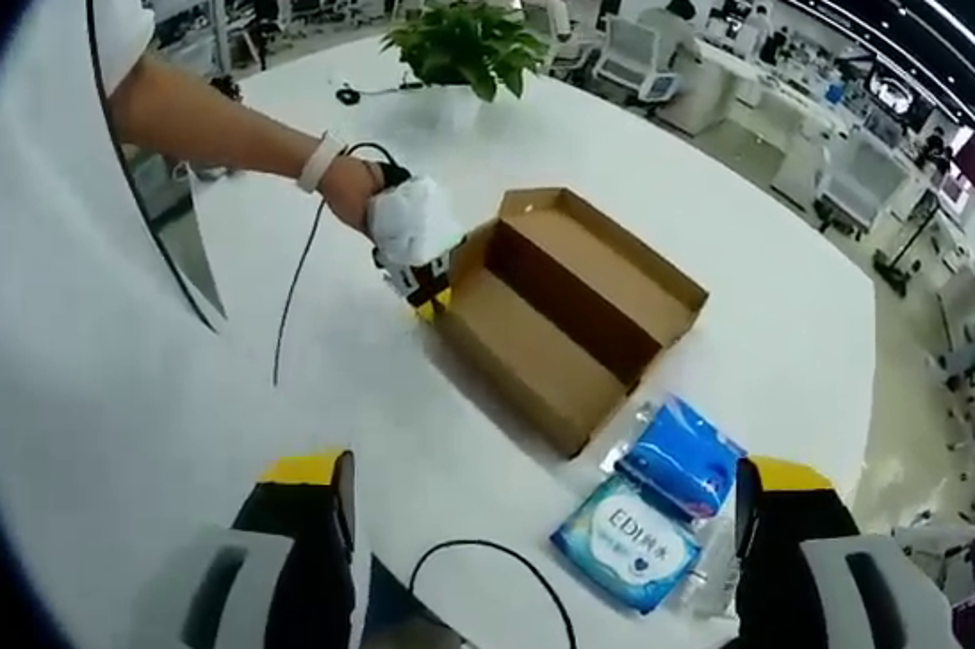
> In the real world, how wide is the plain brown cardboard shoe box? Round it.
30 cm
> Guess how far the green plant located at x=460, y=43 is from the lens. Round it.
67 cm
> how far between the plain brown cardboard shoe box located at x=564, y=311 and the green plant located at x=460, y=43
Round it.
61 cm
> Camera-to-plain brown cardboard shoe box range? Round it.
51 cm
